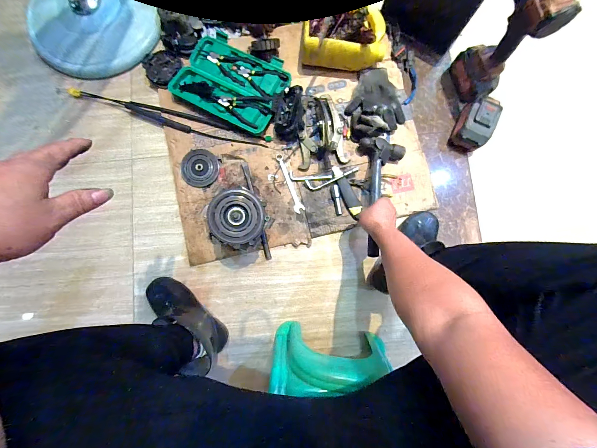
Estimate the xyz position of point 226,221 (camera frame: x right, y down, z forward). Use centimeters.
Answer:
(-14.5, -0.4, 51.2)

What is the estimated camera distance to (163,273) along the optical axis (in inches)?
27.61

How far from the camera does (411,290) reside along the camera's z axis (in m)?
0.359

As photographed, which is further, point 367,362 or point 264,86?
point 264,86

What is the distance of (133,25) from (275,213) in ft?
2.495

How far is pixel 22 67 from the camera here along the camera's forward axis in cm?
87.4

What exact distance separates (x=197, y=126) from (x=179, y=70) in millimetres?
176

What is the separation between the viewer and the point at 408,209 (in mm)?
706

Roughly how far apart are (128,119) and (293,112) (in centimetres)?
50.6

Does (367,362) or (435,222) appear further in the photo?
(435,222)

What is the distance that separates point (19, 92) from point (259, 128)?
2.722 ft

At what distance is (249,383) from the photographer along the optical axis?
0.646 meters

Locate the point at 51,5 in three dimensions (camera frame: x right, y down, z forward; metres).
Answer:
(-0.758, -0.671, 0.785)

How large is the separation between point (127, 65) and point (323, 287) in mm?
923

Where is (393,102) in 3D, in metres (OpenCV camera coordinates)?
(0.265, -0.338, 0.709)

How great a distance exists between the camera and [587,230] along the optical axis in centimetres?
129.9

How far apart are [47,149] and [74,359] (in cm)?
22.8

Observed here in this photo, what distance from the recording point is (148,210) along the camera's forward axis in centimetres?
72.9

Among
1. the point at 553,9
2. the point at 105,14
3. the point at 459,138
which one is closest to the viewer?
the point at 553,9

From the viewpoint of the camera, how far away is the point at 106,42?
799 mm

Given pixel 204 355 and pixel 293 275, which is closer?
pixel 204 355

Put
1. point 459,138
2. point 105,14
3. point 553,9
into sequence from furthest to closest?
point 105,14 > point 459,138 > point 553,9

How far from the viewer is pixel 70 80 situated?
0.792m
